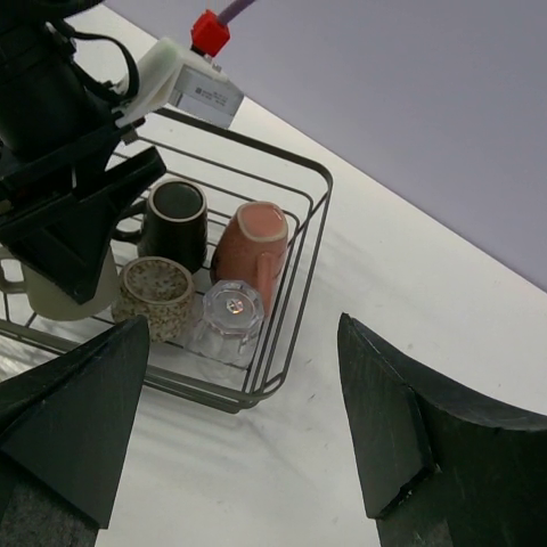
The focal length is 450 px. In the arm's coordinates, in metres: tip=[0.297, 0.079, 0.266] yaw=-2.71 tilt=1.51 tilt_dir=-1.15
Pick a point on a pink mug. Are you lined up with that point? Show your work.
Pink mug: at (250, 255)
Going straight down, the gripper lands at: (184, 485)
Gap right in the image ≈ 0.031 m
Gap up in the image ≈ 0.164 m
Image right, in the arm's axes = (cos(yaw), sin(yaw)) = (cos(-2.71), sin(-2.71)) = (-0.908, -0.418)
Image up, in the arm's axes = (-sin(yaw), cos(yaw)) = (0.418, -0.908)
Move = gap right × image right + gap up × image up = 0.031 × (-0.908, -0.418) + 0.164 × (0.418, -0.908) = (0.040, -0.162) m
Target = tip + move = (0.297, 0.079) + (0.040, -0.162) = (0.337, -0.083) m
Length of the move = √(0.040² + (-0.162)²) = 0.167 m
Lined up (within 0.02 m)? 0.167 ≥ 0.02, so no
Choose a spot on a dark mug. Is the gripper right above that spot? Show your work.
Dark mug: at (173, 233)
Going straight down, the gripper lands at: (184, 485)
Gap right in the image ≈ -0.035 m
Gap up in the image ≈ 0.181 m
Image right, in the arm's axes = (cos(yaw), sin(yaw)) = (cos(-2.71), sin(-2.71)) = (-0.908, -0.418)
Image up, in the arm's axes = (-sin(yaw), cos(yaw)) = (0.418, -0.908)
Move = gap right × image right + gap up × image up = -0.035 × (-0.908, -0.418) + 0.181 × (0.418, -0.908) = (0.107, -0.150) m
Target = tip + move = (0.297, 0.079) + (0.107, -0.150) = (0.404, -0.071) m
Length of the move = √(0.107² + (-0.150)²) = 0.184 m
Lined up (within 0.02 m)? 0.184 ≥ 0.02, so no
